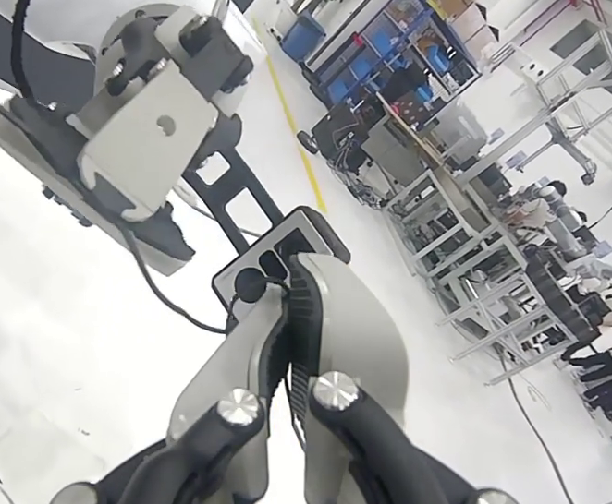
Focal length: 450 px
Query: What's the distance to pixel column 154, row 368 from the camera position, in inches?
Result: approx. 20.1 inches
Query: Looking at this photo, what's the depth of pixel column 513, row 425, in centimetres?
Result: approx. 378.8 centimetres
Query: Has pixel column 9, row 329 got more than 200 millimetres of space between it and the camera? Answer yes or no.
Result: yes
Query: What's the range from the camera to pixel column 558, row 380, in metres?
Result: approx. 5.505 metres
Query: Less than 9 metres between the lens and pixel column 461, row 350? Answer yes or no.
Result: yes
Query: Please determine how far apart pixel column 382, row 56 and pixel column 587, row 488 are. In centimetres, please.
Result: approx. 481.7 centimetres
